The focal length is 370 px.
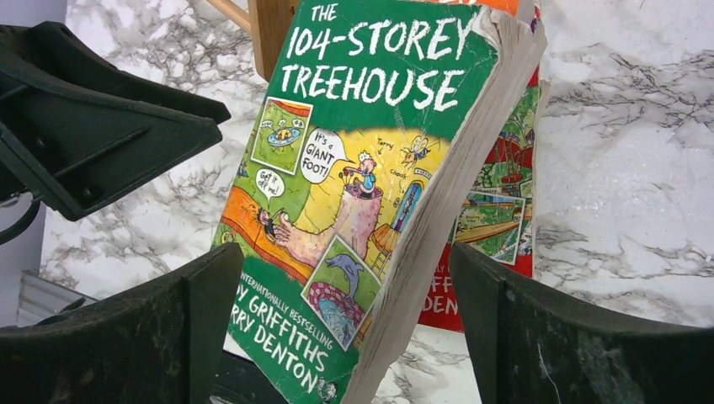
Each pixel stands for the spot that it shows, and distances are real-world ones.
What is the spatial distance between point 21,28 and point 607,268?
17.51 inches

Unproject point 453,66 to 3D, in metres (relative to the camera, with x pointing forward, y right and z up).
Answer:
(0.142, 0.037, 0.054)

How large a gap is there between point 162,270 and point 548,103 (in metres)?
0.516

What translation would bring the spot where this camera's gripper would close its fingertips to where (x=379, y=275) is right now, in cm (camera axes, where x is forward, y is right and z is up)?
(0.5, 1.5, -1.2)

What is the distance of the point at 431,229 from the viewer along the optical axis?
14.9 cm

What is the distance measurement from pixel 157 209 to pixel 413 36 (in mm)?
485

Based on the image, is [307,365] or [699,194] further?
[699,194]

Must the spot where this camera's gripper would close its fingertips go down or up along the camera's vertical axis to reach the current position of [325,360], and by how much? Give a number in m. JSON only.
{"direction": "down", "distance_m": 0.054}

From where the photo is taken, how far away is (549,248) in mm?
314

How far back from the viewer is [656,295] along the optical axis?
28.3cm

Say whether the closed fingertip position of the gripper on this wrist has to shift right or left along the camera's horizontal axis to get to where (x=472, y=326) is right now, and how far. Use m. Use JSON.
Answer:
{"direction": "right", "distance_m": 0.044}

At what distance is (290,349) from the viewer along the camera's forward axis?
0.591 ft

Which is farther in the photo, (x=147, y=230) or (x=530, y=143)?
(x=147, y=230)

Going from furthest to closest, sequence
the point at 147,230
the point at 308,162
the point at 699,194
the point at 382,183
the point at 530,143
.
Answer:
the point at 147,230 → the point at 699,194 → the point at 530,143 → the point at 308,162 → the point at 382,183

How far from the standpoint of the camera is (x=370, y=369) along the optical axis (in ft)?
0.547

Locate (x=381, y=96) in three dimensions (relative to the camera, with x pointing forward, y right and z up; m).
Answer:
(0.162, 0.010, 0.048)

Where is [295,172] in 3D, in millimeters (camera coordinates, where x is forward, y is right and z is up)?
(189, -33, 17)

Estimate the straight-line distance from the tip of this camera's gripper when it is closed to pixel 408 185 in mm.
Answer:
37

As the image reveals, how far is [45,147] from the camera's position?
0.177 metres

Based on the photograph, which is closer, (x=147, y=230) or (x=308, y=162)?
(x=308, y=162)

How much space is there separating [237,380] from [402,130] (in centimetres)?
42.2

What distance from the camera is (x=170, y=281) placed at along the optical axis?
3.91 inches

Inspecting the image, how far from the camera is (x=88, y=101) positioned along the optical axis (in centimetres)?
17.6

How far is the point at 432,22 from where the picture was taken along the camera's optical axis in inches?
5.89

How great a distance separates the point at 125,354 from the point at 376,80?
13.7cm

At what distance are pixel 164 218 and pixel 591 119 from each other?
521mm

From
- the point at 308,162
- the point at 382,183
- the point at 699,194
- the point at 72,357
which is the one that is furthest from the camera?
the point at 699,194
